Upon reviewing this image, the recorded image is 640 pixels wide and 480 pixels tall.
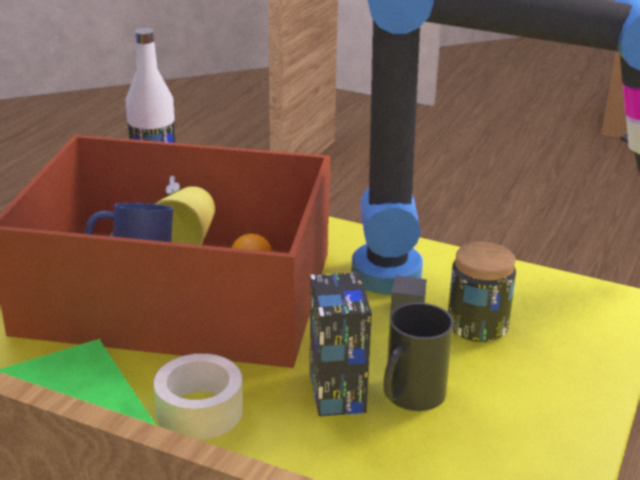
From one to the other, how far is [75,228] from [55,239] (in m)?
0.290

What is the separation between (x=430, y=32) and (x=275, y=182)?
2.454m

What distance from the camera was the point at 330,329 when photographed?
3.708 feet

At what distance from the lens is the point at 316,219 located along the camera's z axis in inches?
53.65

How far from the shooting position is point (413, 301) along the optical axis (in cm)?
135.9

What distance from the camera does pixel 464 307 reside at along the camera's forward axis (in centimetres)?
131.1

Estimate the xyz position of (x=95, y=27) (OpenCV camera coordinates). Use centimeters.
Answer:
(-90.4, -85.6, 391.4)

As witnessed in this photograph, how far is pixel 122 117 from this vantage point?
3.765 meters

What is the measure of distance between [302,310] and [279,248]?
0.804 ft

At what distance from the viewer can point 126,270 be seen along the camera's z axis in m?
1.242

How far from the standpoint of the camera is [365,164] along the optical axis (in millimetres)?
3433

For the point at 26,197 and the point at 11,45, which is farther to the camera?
the point at 11,45

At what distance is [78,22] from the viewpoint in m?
3.879

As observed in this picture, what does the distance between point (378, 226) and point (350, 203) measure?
5.887 ft

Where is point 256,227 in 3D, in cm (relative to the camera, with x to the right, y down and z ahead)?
(-9.9, -2.0, 152.3)

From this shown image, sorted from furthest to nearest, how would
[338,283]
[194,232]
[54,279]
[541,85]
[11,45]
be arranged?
[541,85] → [11,45] → [194,232] → [54,279] → [338,283]

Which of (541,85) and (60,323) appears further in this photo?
(541,85)
